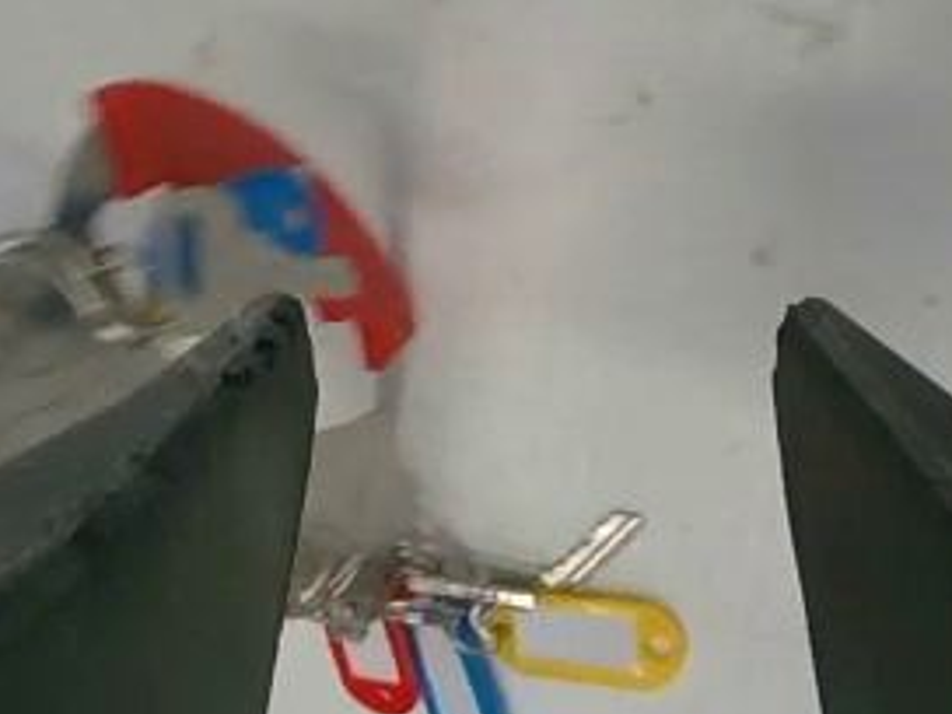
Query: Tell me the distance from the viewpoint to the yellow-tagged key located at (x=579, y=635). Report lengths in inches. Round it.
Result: Depth: 13 in.
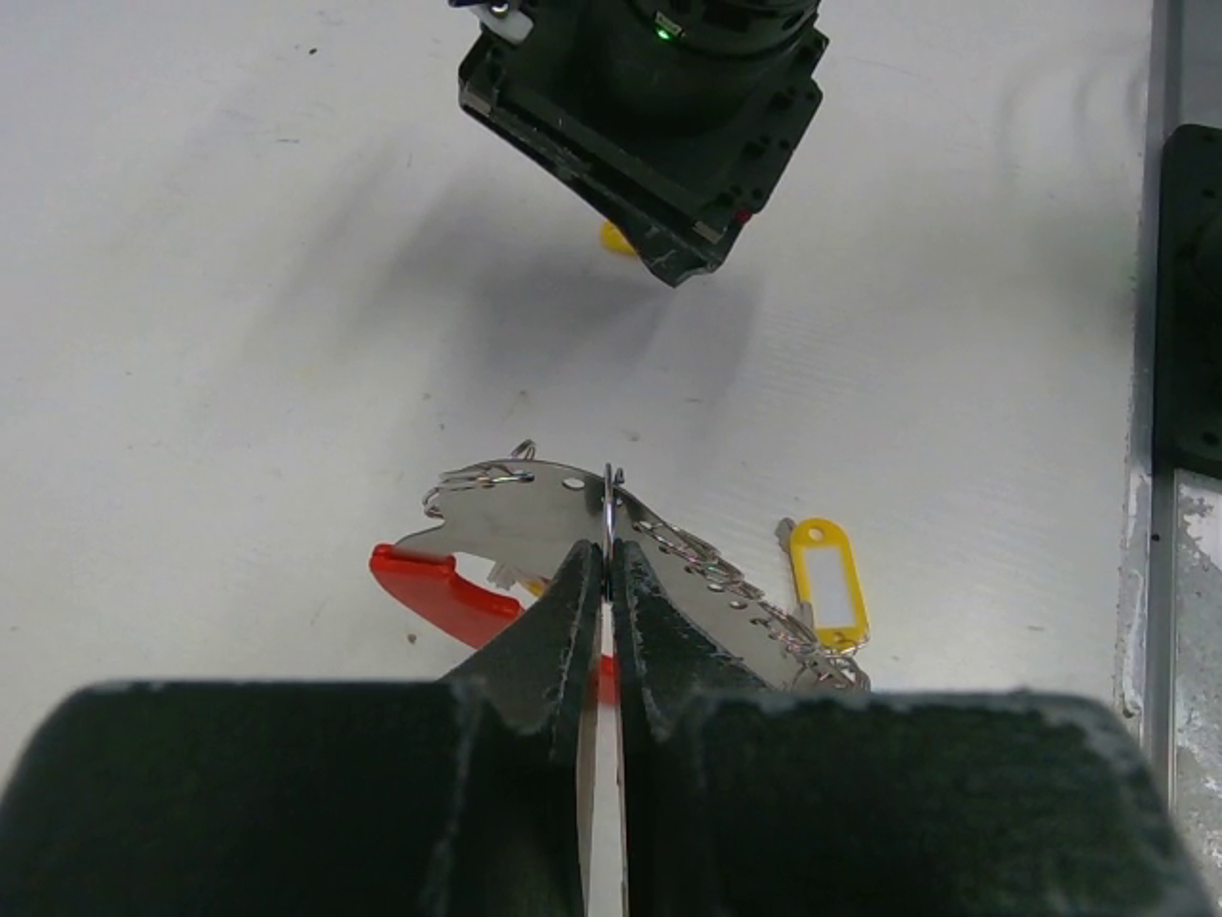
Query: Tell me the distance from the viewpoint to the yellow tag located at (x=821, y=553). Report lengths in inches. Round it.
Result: Depth: 11 in.
